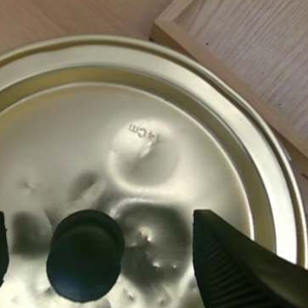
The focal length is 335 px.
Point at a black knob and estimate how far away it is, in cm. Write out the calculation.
Pixel: (84, 255)
Opposite edges: (76, 301), (95, 210)
Size in pixels = sqrt((95 - 76)^2 + (301 - 210)^2) = 93 px
Actual size ≈ 2.9 cm
Depth = focal length * actual size / size in pixels = 335 * 2.9 / 93 = 10.4 cm
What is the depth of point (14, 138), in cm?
13.8
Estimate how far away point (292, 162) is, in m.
0.204
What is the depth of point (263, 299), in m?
0.066
